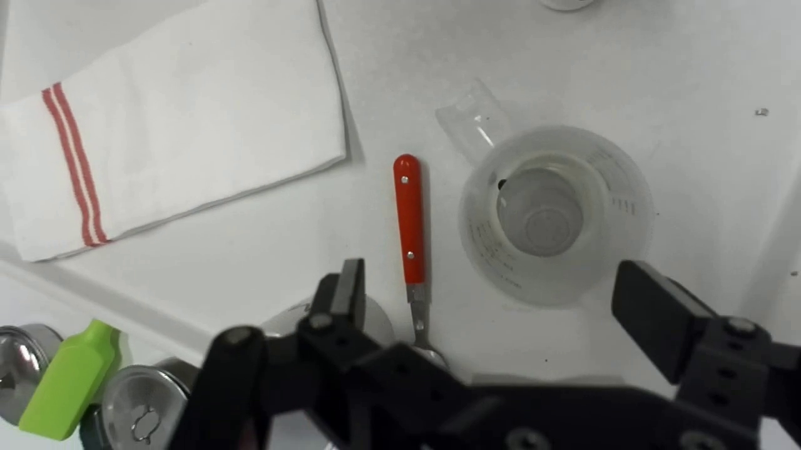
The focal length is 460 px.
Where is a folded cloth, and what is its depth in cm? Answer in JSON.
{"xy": [206, 119], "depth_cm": 35.2}
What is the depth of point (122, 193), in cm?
38.3
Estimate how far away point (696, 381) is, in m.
0.09
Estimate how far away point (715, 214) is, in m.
0.26
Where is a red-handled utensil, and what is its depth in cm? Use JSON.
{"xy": [410, 219], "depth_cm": 30.6}
